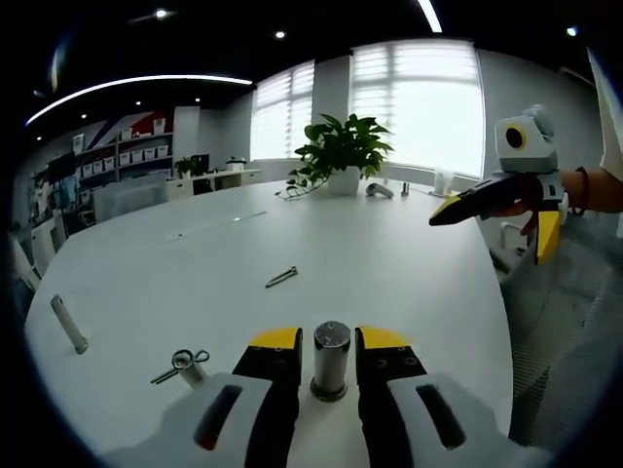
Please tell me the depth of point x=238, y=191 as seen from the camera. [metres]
0.950 m
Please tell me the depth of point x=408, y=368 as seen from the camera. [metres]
0.065 m
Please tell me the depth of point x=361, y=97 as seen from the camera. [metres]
2.296 m
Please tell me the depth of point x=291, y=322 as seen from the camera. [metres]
0.189 m
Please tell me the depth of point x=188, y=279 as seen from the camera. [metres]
0.238 m
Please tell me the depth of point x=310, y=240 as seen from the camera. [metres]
0.389 m
